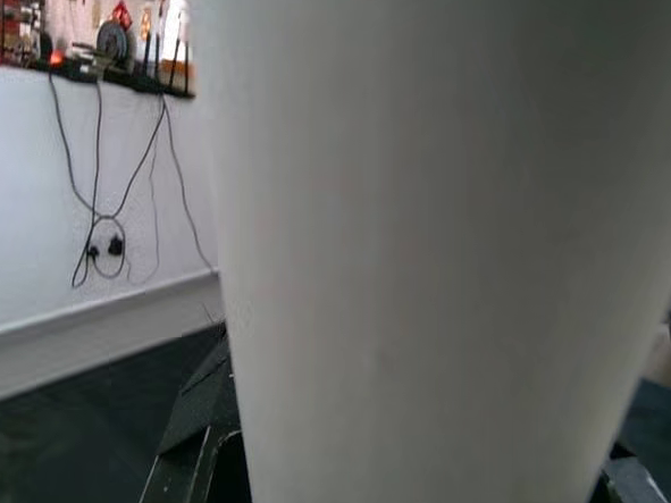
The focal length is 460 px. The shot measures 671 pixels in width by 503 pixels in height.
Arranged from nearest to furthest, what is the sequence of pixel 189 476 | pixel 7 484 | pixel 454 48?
pixel 454 48 < pixel 189 476 < pixel 7 484

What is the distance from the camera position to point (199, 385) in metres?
0.076

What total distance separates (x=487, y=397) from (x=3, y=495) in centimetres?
37.4

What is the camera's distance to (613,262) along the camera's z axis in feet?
0.151

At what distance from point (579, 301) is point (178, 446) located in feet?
0.183

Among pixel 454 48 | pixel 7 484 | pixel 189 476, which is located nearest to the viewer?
pixel 454 48

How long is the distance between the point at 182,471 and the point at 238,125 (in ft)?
0.156

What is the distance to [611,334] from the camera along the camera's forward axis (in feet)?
0.166

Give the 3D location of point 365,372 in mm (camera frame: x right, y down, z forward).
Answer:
(3, 13, 52)

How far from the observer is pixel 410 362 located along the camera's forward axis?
50mm

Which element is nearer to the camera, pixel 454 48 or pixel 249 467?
pixel 454 48

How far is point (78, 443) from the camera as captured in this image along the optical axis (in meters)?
0.354

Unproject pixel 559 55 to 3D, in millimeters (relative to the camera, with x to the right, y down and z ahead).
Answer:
(19, -16, 38)

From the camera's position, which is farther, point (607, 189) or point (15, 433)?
point (15, 433)

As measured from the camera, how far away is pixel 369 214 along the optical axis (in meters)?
0.044

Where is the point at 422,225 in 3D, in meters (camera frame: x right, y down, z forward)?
(0.008, -0.003, 0.044)

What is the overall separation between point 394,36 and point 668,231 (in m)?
0.034

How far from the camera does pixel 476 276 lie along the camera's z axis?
0.149 ft

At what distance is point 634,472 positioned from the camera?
0.066 m

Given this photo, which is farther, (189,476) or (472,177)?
(189,476)

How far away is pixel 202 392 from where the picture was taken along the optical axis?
74mm

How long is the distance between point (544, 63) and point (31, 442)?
426mm

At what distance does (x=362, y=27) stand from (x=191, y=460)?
0.059m
